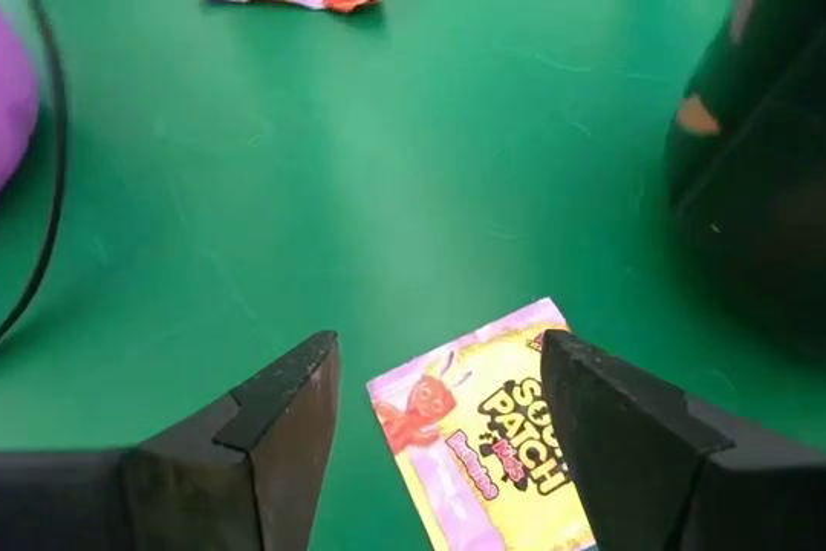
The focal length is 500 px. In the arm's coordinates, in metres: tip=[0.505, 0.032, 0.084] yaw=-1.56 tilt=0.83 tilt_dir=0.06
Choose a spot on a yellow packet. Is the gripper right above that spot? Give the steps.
Yellow packet: at (485, 433)
Spot straight below the gripper: (434, 424)
Gap right in the picture: about 0.018 m
Gap up in the picture: about -0.003 m
Picture right, in the arm's axes = (cos(yaw), sin(yaw)) = (cos(-1.56), sin(-1.56)) = (0.011, -1.000)
Picture up, in the arm's axes = (-sin(yaw), cos(yaw)) = (1.000, 0.011)
Move = gap right * picture right + gap up * picture up = 0.018 * (0.011, -1.000) + (-0.003) * (1.000, 0.011) = (-0.003, -0.018) m
New position = tip + move = (0.505, 0.032) + (-0.003, -0.018) = (0.502, 0.014) m
Length of the move = sqrt((-0.003)^2 + (-0.018)^2) = 0.018 m
Lined up (within 0.02 m)? 0.018 < 0.02, so yes
